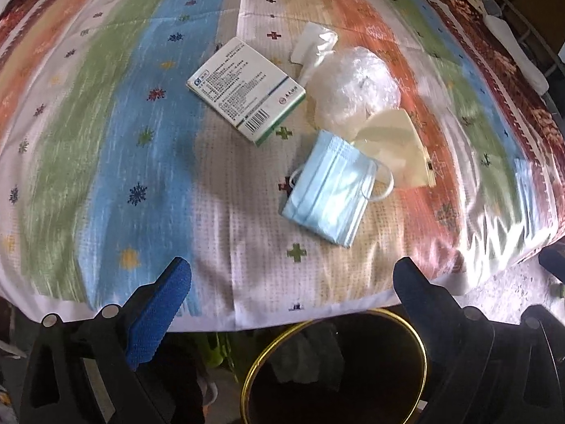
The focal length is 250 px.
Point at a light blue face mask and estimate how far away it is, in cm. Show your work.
Location: (332, 193)
Edge pixels: (310, 230), (361, 152)
Apparent size = sqrt((361 - 310)^2 + (230 - 152)^2) = 93 px
True size: about 8.0 cm
Distance from the camera = focal length * true size / apparent size = 250 * 8.0 / 93 = 21.5 cm
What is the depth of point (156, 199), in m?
0.201
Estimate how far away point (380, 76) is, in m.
0.242
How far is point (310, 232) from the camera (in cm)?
21.7
